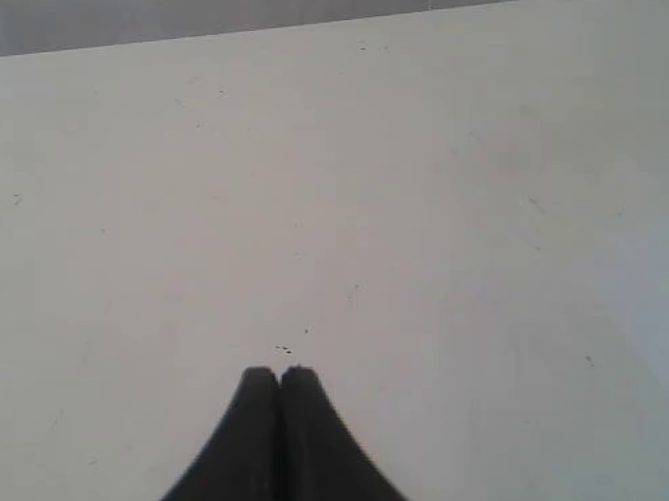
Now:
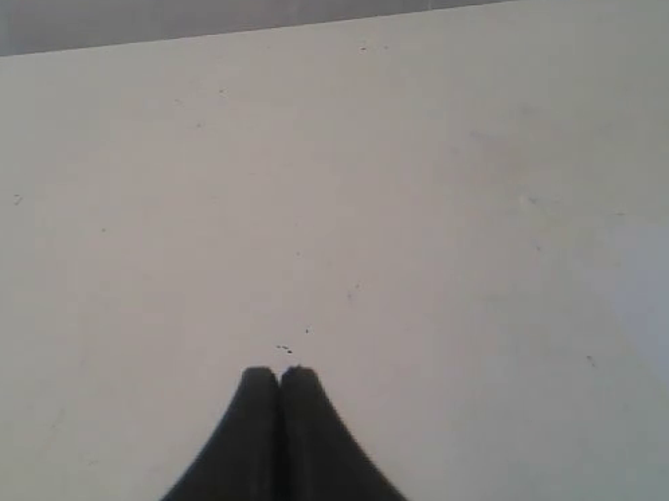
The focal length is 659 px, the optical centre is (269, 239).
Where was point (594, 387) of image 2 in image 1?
[594, 388]
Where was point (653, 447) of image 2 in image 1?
[653, 449]
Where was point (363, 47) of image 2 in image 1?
[362, 47]
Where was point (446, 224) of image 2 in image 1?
[445, 225]
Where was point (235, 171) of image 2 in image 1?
[234, 171]
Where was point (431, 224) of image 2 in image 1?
[431, 225]
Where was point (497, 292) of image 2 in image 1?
[497, 292]
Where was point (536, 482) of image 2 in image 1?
[536, 484]
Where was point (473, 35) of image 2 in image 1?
[472, 35]
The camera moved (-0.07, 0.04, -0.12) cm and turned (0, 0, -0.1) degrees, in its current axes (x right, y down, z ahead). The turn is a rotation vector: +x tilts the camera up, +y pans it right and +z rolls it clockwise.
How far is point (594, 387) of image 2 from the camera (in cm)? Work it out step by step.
Match in image 1: (594, 388)
Lens distortion: small
Without the rotation = (594, 388) rotated by (0, 0, 0.1) degrees = (594, 389)
Shift in y = 389 - 387 = 2 px, too small to triangulate
Depth by eye ≈ 28.5 cm
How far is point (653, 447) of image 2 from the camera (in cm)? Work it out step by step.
Match in image 1: (653, 449)
Lens distortion: small
Without the rotation = (653, 449) rotated by (0, 0, 0.1) degrees = (653, 450)
Shift in y = 450 - 447 = 3 px, too small to triangulate
Depth by eye ≈ 26.0 cm
